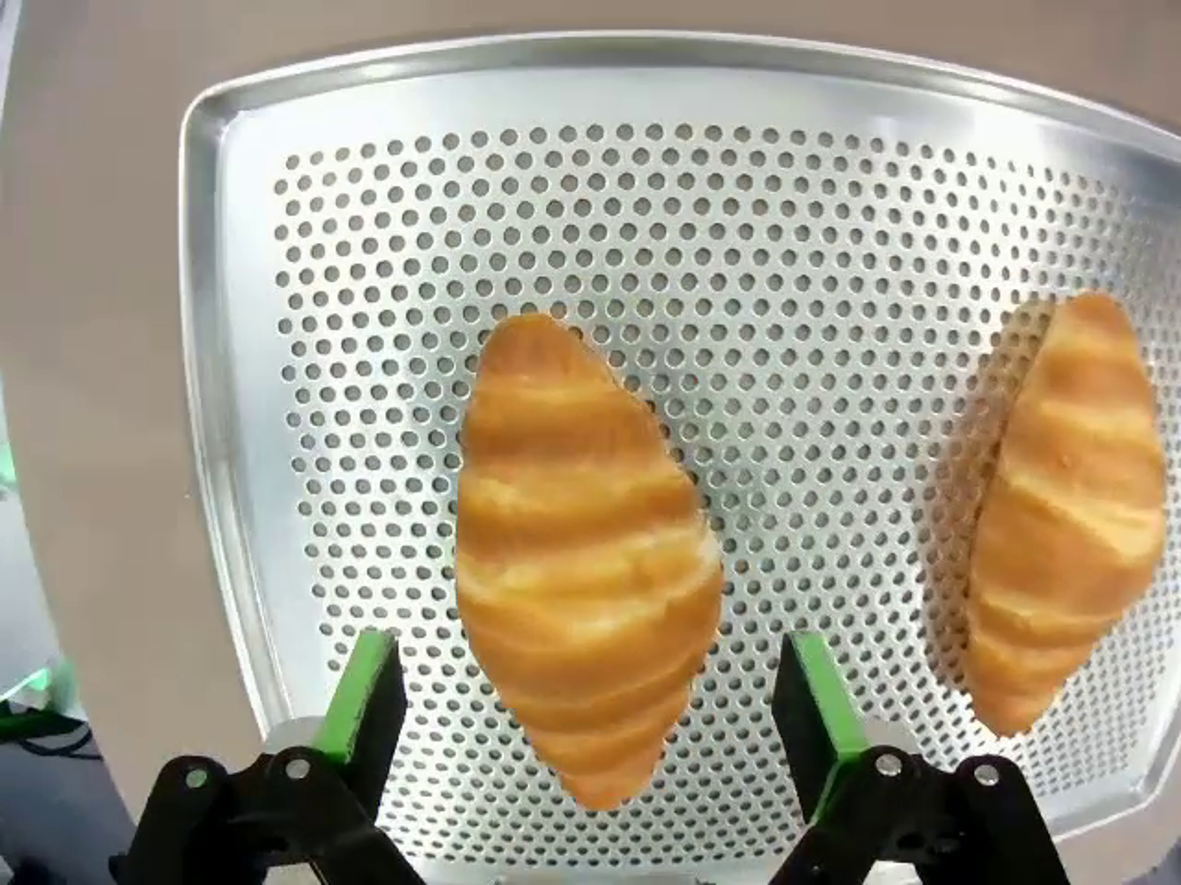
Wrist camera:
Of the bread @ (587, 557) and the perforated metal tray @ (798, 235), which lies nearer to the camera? bread
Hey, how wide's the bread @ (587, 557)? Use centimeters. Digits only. 6.5
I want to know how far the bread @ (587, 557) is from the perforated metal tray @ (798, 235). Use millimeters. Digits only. 108
